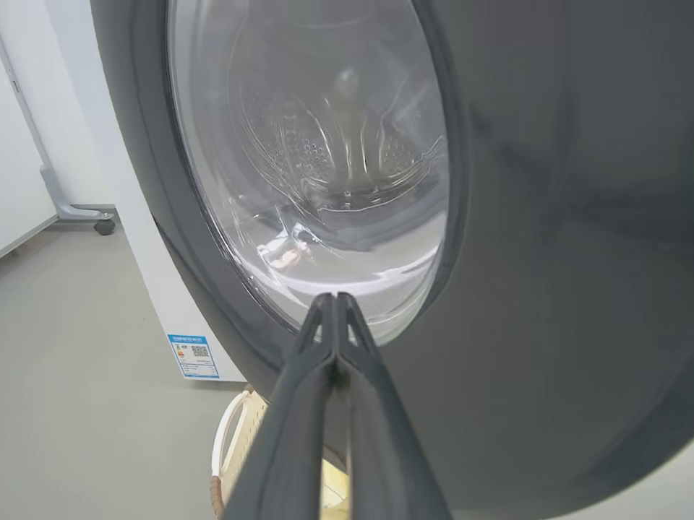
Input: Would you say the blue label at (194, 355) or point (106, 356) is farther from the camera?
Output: point (106, 356)
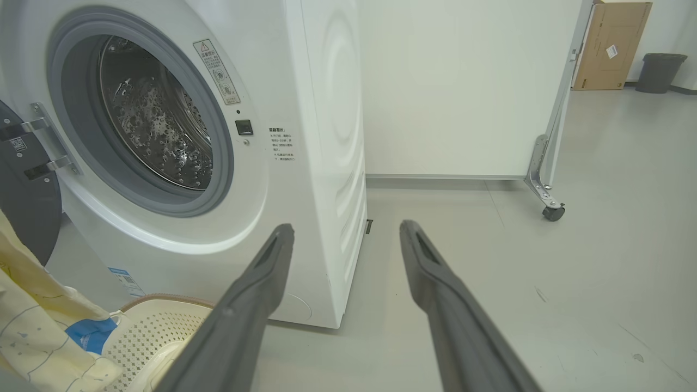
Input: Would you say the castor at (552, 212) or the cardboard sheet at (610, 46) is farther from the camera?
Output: the cardboard sheet
